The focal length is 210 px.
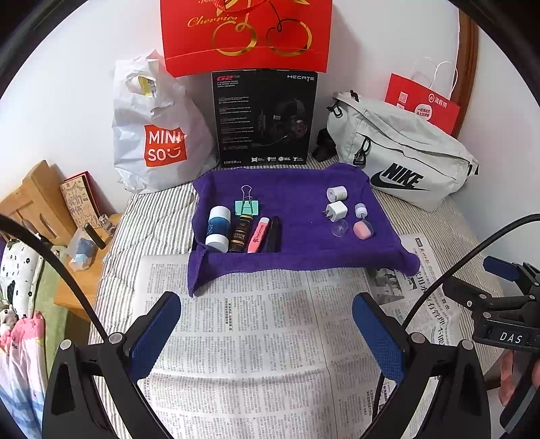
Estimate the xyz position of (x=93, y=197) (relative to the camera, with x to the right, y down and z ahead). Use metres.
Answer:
(-0.613, -0.134, 0.538)

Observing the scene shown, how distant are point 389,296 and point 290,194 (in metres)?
0.266

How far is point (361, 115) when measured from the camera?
337 millimetres

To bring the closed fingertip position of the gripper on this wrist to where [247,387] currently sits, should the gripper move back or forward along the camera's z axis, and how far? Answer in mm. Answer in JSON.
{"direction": "forward", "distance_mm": 66}

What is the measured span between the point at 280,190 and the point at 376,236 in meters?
0.208

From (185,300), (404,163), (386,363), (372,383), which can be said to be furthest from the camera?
(404,163)

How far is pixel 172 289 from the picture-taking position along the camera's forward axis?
0.281 meters

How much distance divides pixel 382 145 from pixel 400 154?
4.7 cm

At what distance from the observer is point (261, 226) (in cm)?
33.8

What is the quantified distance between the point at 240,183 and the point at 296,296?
0.248 metres

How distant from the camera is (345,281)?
0.295 metres

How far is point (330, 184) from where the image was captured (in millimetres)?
417

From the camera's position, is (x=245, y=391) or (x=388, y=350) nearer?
(x=388, y=350)

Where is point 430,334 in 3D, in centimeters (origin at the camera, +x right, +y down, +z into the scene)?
(25.2, 15.3, 21.7)

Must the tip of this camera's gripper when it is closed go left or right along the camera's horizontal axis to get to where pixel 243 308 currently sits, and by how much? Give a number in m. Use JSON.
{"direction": "left", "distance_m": 0.031}

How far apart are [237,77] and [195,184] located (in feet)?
0.764

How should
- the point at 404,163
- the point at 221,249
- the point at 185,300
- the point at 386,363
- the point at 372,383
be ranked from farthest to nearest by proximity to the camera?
the point at 404,163 > the point at 221,249 > the point at 185,300 > the point at 372,383 > the point at 386,363

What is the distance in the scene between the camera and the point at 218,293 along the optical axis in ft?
0.928

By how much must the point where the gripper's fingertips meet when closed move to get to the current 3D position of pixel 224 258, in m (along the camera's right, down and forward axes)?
(-0.057, -0.003, 0.148)

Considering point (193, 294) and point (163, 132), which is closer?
point (193, 294)

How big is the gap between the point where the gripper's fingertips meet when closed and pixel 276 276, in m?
0.173

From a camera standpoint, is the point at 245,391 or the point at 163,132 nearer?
the point at 245,391

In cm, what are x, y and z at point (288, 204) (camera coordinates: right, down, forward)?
(4.1, -5.7, 39.0)

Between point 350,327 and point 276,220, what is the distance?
0.203 metres

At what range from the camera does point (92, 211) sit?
21.32 inches

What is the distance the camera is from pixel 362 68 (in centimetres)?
36.2

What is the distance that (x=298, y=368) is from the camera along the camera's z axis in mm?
215
